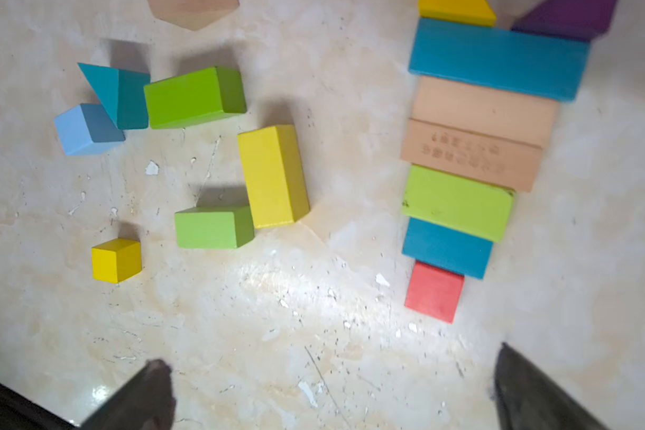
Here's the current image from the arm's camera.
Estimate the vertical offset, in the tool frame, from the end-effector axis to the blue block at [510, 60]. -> In the tool frame, the vertical correction needed to align with the blue block at [510, 60] is 0.053 m up.
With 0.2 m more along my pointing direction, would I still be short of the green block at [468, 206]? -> No
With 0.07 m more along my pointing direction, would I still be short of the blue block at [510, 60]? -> Yes
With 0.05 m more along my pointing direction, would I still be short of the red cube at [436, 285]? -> Yes
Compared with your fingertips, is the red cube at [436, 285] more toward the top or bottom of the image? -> The red cube at [436, 285] is closer to the top edge than the fingertips.
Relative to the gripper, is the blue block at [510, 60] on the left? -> No
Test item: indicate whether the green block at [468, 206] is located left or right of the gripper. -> Right, as far as I can tell.
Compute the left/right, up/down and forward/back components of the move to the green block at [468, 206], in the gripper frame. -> Move 0.077 m to the right, 0.021 m down and 0.117 m forward.
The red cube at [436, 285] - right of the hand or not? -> Yes
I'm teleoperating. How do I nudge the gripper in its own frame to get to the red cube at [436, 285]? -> The fingertips will meet the red cube at [436, 285] after a gripper-frame move of 0.061 m to the right, 0.067 m down and 0.106 m forward.
